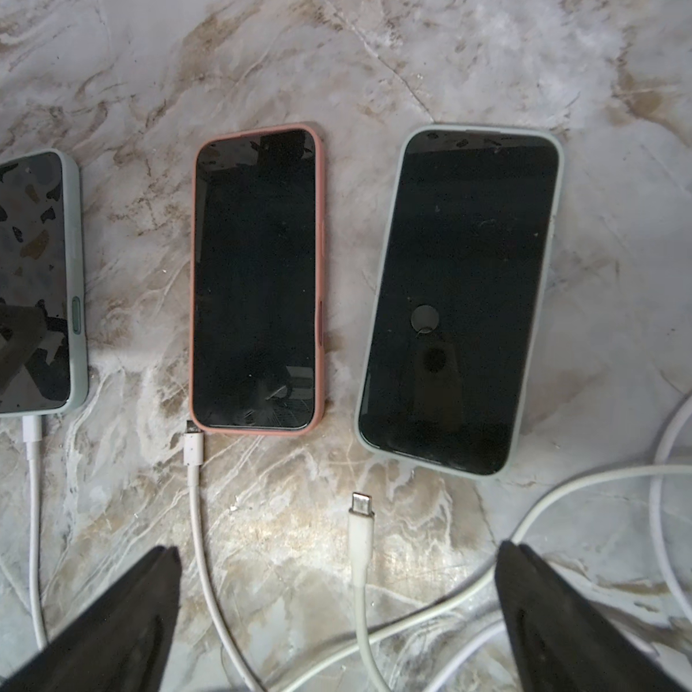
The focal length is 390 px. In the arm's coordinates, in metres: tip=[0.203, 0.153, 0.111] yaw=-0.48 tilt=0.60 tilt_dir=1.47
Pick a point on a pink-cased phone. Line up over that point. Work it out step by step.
Pink-cased phone: pixel (294, 126)
Where the gripper would land: (394, 472)
Error right in the picture ≈ -0.048 m
Error up in the picture ≈ 0.163 m
Picture right, in the arm's axes = (cos(yaw), sin(yaw)) = (cos(-0.48), sin(-0.48)) = (0.887, -0.462)
Picture up, in the arm's axes = (-sin(yaw), cos(yaw)) = (0.462, 0.887)
Move = error right × picture right + error up × picture up = -0.048 × (0.887, -0.462) + 0.163 × (0.462, 0.887) = (0.033, 0.167) m
Goal = tip + move = (0.203, 0.153) + (0.033, 0.167) = (0.236, 0.320) m
Distance to move = √(0.033² + 0.167²) = 0.170 m
Lined up before moving (within 0.02 m)? 0.170 ≥ 0.02, so no
